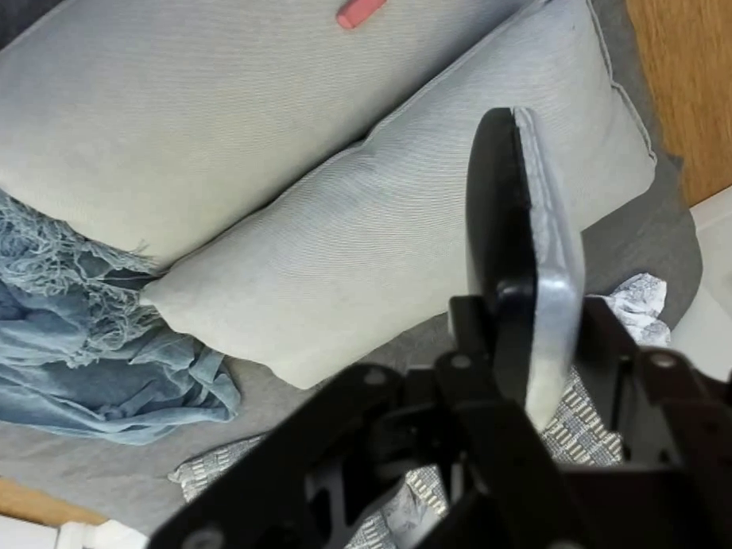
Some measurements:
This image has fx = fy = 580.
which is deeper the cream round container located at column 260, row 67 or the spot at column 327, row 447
not in frame
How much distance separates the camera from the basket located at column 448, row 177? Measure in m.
no basket in view
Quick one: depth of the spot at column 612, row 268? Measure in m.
1.165 m
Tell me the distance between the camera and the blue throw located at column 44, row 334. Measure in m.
0.955 m
